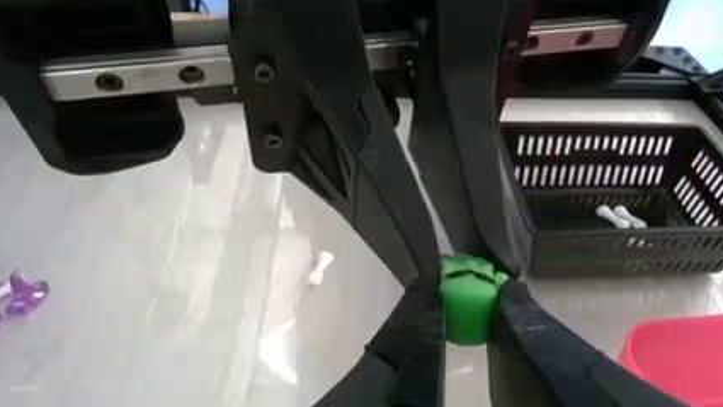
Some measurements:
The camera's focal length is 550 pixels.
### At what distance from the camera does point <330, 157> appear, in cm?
roughly 15.2 cm

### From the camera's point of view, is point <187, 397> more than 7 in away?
yes

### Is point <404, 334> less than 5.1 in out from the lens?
yes

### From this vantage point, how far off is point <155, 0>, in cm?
roughly 14.8 cm

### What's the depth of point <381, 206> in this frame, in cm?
roughly 12.2 cm

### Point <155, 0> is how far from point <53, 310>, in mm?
roughly 236 mm

